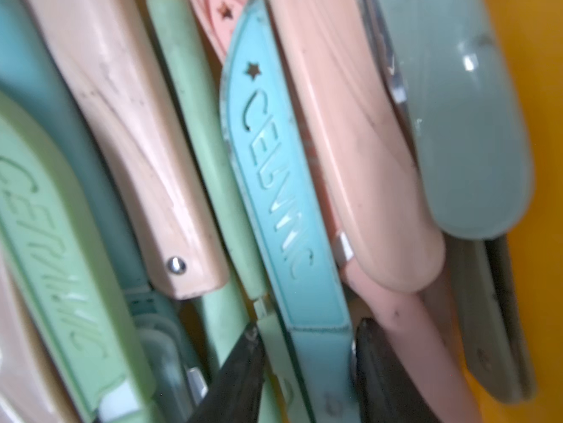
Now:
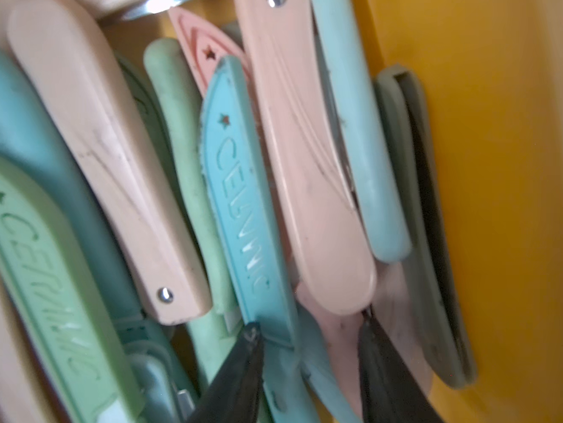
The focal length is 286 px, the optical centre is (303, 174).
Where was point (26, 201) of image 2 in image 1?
[23, 142]
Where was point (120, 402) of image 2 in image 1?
[129, 383]
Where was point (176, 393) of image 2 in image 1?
[187, 375]
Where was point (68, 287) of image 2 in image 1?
[72, 250]
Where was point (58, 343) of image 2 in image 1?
[59, 314]
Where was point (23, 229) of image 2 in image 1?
[19, 178]
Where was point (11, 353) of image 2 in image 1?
[3, 322]
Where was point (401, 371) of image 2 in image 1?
on the gripper
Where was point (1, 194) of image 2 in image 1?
out of view
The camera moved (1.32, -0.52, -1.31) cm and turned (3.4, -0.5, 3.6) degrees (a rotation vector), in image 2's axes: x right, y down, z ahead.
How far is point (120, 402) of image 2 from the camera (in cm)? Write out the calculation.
Match in image 1: (129, 383)
Lens distortion: small, but non-square pixels can throw off triangulation
Depth by eye ≈ 8.2 cm
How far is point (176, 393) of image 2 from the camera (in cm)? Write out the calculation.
Match in image 1: (187, 375)
Lens distortion: small, but non-square pixels can throw off triangulation
Depth by eye ≈ 9.5 cm
